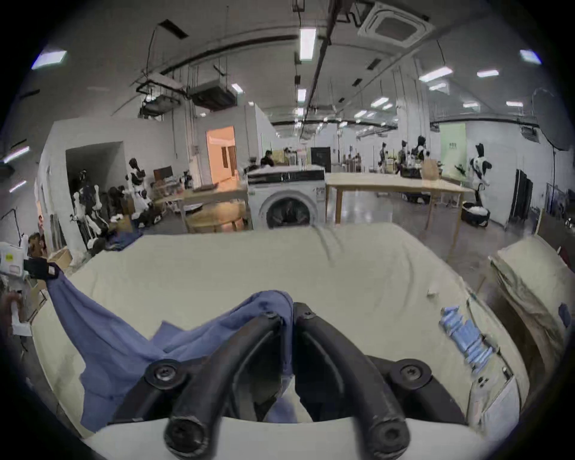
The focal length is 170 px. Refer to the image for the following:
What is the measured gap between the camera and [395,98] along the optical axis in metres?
4.591

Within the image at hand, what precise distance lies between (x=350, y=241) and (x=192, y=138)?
655.0 centimetres

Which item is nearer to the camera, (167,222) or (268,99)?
(167,222)

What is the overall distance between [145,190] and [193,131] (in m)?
3.475

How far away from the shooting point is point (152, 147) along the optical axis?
388.3 centimetres

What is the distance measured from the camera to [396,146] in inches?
212.58

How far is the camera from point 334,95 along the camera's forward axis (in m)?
6.279

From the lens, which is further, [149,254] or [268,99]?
[268,99]

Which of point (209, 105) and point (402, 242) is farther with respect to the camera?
point (209, 105)

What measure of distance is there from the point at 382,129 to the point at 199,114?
25.550 feet

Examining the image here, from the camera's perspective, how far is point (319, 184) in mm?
1207

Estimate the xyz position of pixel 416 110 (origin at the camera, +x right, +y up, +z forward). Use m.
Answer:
(4.505, 4.181, 3.804)

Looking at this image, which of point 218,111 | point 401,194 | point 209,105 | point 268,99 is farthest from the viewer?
point 268,99

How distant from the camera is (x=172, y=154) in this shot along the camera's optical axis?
4753 mm

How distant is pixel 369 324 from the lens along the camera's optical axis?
13.24 inches

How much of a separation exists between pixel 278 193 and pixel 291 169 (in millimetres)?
220

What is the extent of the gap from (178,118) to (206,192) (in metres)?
5.489

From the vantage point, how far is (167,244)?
807mm

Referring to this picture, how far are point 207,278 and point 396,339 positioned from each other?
58.8 cm

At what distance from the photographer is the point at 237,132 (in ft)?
17.311

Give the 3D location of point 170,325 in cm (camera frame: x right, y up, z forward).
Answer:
(-30.7, -25.0, 33.4)

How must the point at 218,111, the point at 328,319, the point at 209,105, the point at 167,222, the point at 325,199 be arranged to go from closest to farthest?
1. the point at 328,319
2. the point at 325,199
3. the point at 167,222
4. the point at 209,105
5. the point at 218,111

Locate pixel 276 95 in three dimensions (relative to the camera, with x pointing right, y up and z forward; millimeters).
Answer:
(-515, 6372, 6398)
